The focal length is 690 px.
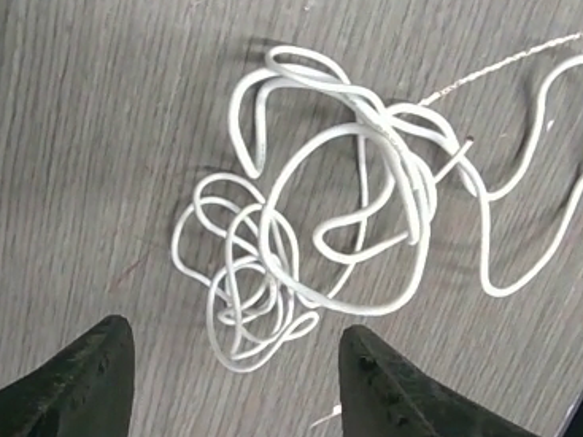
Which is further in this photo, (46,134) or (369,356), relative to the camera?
(46,134)

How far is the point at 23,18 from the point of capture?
0.162 m

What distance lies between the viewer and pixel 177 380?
8.49 inches

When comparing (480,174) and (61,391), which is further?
(480,174)

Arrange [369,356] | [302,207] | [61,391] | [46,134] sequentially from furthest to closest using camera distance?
[302,207], [46,134], [369,356], [61,391]

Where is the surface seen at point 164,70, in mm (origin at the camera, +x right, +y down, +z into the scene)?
(-33, -38, 177)

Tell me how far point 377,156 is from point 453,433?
5.07 inches

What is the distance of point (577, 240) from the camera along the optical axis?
242 millimetres

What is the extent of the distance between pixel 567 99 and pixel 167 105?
0.123 metres

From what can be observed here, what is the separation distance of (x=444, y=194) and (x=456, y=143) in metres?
0.020

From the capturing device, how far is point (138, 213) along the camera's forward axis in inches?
7.47

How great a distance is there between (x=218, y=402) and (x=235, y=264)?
52 millimetres

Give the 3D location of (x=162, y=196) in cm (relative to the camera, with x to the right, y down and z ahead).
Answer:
(-3.6, -0.6, 19.0)

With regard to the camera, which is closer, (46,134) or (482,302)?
(46,134)

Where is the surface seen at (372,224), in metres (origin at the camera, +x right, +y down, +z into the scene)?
(0.025, 0.002, 0.215)

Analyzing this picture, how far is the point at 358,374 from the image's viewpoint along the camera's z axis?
0.117 metres

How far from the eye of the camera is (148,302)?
0.202 metres

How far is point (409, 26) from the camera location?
0.632ft

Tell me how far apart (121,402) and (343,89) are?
0.328 ft

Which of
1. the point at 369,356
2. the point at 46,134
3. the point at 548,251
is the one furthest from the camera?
the point at 548,251

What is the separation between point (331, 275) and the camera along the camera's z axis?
0.217 meters

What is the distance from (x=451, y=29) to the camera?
19.7 centimetres

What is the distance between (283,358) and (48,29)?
4.86 inches
